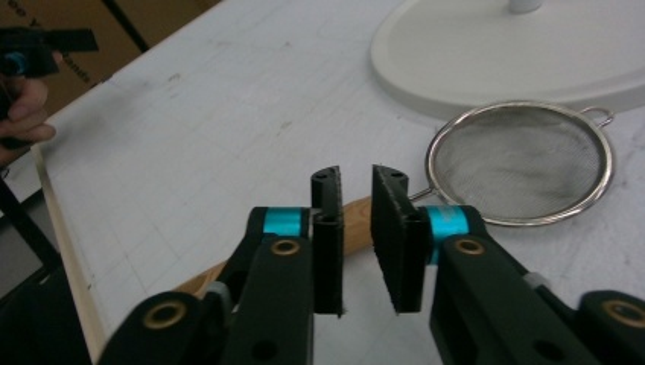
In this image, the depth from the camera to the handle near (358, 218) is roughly 147 millimeters.
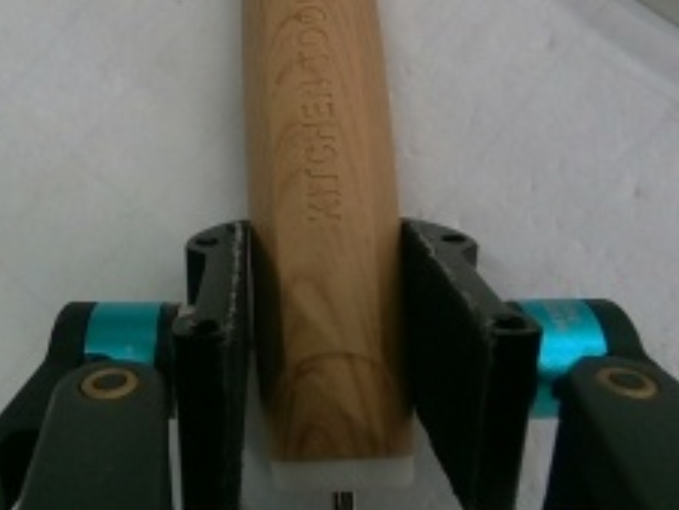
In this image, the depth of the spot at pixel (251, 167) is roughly 105 millimeters.
